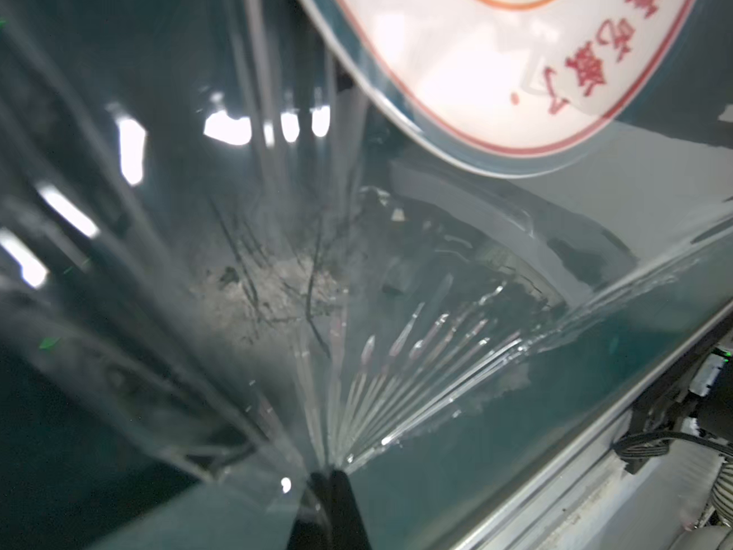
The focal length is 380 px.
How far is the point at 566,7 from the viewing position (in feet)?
0.328

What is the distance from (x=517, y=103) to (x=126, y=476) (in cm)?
12.5

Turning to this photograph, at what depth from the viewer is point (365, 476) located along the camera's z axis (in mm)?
132

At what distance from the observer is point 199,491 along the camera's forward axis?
0.092 metres

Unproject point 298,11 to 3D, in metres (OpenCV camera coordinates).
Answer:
(-0.012, -0.042, 0.065)

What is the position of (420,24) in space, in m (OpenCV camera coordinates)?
(0.010, -0.046, 0.077)

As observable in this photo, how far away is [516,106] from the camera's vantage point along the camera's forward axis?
98 millimetres

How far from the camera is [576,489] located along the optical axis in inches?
10.36

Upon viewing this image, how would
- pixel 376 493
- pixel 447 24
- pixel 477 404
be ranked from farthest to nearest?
pixel 477 404, pixel 376 493, pixel 447 24

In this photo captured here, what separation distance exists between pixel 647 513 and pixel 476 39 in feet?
1.681

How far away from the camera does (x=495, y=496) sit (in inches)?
7.93

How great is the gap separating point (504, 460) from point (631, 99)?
155 millimetres

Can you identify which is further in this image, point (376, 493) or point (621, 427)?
point (621, 427)

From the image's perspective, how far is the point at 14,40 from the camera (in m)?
0.048

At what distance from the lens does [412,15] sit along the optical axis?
7.6 cm

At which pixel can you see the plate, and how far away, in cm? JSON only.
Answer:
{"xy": [520, 66], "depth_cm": 9.6}

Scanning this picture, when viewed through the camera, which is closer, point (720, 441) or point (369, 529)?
point (369, 529)

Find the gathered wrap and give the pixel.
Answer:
(375, 368)
